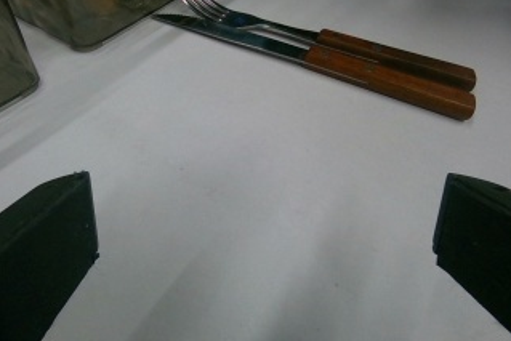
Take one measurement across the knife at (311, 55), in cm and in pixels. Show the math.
Actual size ~ 18.3 cm
Edges: (191, 16), (473, 109)
Apparent size = sqrt((473 - 191)**2 + (109 - 16)**2) = 297 px
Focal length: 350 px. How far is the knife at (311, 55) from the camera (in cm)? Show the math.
Depth = focal length * actual size / apparent size = 350 * 18.3 / 297 = 21.6 cm
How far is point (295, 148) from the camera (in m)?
0.177
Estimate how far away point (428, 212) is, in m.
0.161
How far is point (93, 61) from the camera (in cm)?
20.5
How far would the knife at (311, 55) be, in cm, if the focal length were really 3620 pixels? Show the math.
Depth = focal length * actual size / apparent size = 3620 * 18.3 / 297 = 223.1 cm
